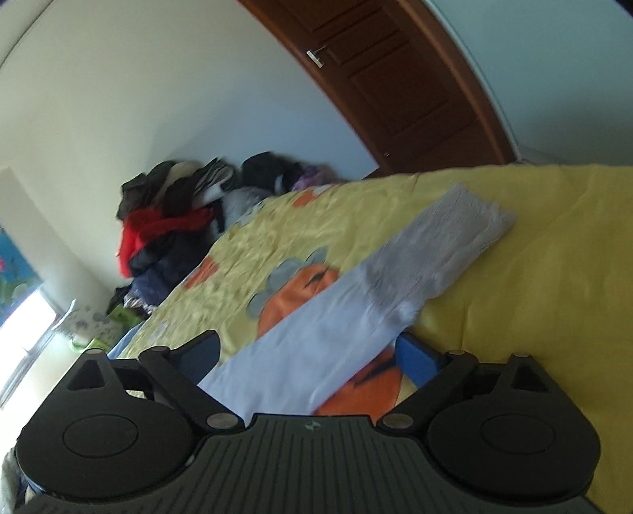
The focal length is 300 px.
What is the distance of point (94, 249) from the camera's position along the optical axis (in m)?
2.233

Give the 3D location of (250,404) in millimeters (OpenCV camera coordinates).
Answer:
(-44, 99, 181)

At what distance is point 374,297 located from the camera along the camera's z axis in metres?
0.172

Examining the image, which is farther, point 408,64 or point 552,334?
point 408,64

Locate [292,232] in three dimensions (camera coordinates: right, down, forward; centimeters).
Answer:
(-3.1, -3.1, 38.2)

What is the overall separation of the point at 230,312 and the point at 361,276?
7.69 inches

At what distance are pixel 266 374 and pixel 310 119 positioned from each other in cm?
186.0

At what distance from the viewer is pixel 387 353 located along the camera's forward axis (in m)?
0.144

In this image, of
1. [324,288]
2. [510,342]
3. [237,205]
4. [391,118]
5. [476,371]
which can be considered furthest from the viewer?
[391,118]

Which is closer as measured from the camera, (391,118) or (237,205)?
(237,205)

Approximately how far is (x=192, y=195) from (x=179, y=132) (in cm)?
60.8

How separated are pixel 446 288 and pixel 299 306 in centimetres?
12.6

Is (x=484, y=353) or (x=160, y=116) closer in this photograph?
(x=484, y=353)

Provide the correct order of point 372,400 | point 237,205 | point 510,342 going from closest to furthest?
point 510,342
point 372,400
point 237,205

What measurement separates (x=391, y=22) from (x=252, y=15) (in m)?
0.907

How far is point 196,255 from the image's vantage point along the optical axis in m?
1.495

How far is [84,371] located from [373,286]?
0.155 metres

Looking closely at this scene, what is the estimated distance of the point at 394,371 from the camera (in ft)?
0.434

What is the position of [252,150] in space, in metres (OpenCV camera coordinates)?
(-0.421, -0.710, 1.864)

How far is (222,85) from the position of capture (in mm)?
1661

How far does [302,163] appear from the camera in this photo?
190.5 cm

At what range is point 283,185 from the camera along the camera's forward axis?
169.6 centimetres

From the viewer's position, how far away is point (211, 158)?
6.165 ft
